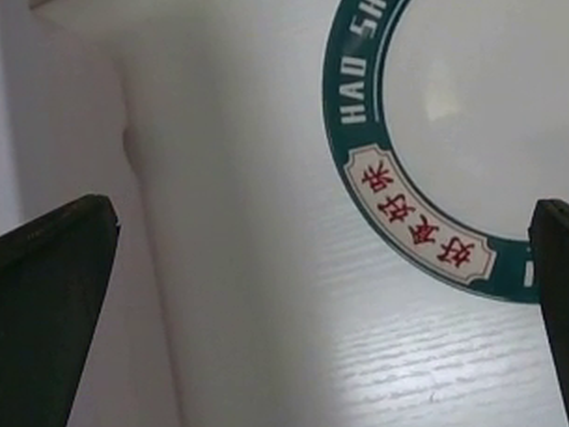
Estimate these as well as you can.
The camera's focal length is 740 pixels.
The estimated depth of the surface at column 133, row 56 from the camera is 39.5 cm.
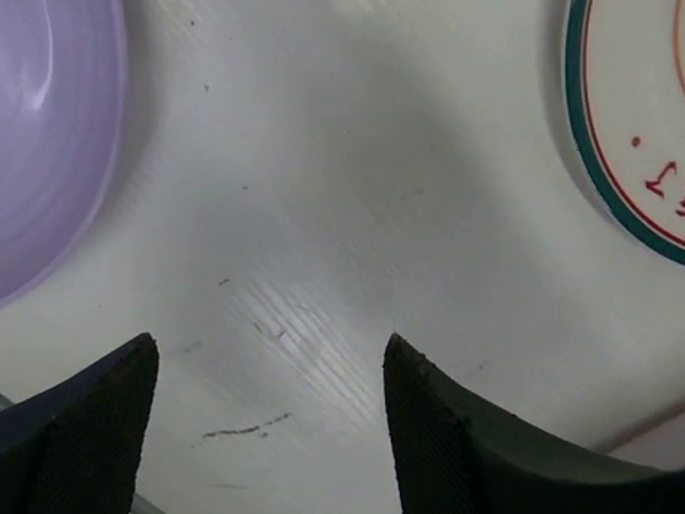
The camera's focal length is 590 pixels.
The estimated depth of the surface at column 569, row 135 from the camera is 20.4 cm.
